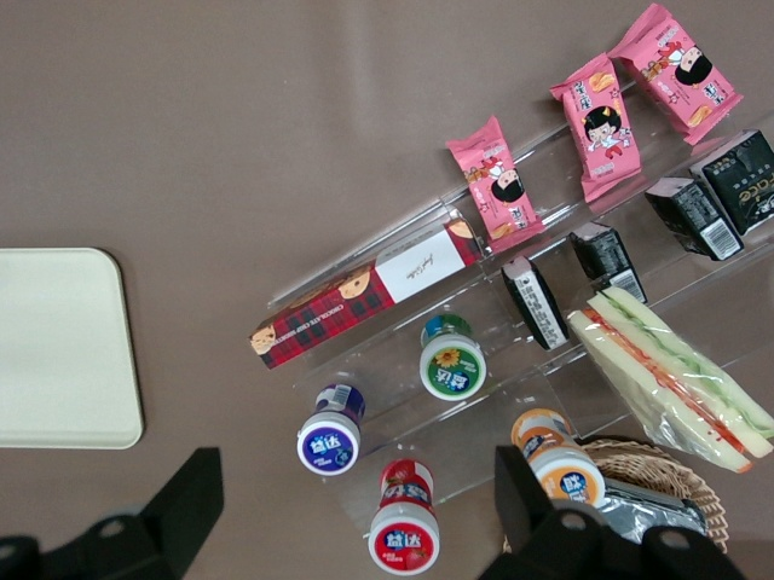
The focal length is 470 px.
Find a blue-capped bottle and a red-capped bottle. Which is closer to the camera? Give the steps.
Blue-capped bottle: at (328, 440), depth ≈ 40.7 cm
Red-capped bottle: at (404, 533), depth ≈ 35.3 cm
Comparison: 35.3 < 40.7
Answer: red-capped bottle
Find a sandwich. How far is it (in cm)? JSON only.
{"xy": [676, 378], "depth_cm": 33.1}
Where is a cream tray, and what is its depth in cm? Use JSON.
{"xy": [61, 352], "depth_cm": 58.9}
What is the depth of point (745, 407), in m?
0.31
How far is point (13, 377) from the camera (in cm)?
60.1
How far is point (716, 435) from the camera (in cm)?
30.5
